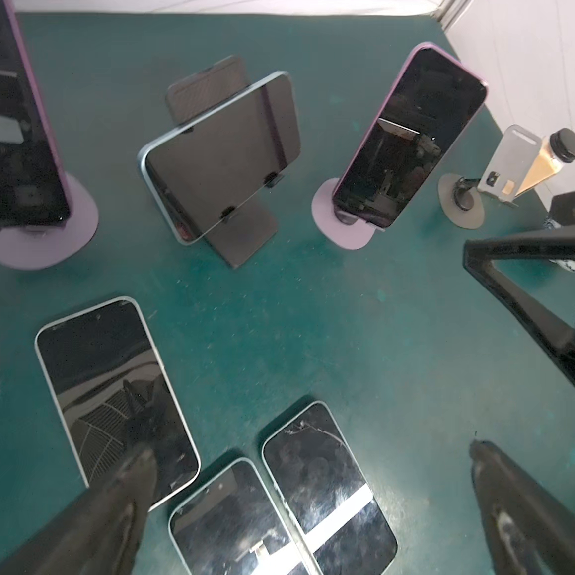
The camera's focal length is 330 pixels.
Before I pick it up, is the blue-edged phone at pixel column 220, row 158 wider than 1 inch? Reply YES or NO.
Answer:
YES
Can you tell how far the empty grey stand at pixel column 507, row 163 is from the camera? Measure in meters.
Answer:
0.41 meters
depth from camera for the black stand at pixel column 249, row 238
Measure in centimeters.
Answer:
34 centimeters
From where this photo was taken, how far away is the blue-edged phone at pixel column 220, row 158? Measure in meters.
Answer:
0.25 meters
